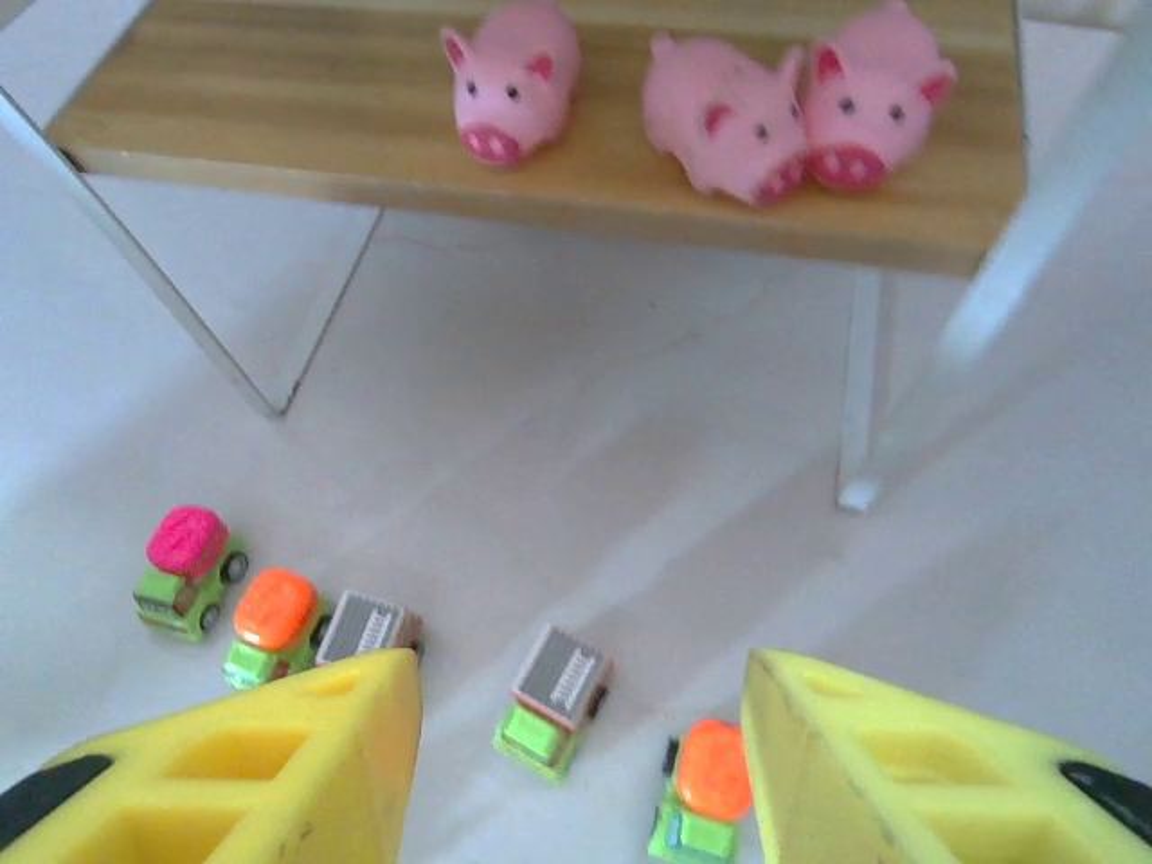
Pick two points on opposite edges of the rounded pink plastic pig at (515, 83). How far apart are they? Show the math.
Physical size: about 3.5 cm
Opposite edges: (454, 94), (578, 72)
Size in the image = sqrt((578 - 454)^2 + (94 - 72)^2) = 126 px
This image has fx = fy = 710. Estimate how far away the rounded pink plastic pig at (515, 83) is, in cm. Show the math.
Depth = focal length * physical size / size in the image = 710 * 3.5 / 126 = 19.7 cm
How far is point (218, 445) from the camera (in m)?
0.353
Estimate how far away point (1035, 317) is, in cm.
34.8
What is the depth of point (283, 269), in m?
0.406
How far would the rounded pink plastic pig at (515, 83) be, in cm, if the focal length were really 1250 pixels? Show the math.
Depth = focal length * physical size / size in the image = 1250 * 3.5 / 126 = 34.7 cm
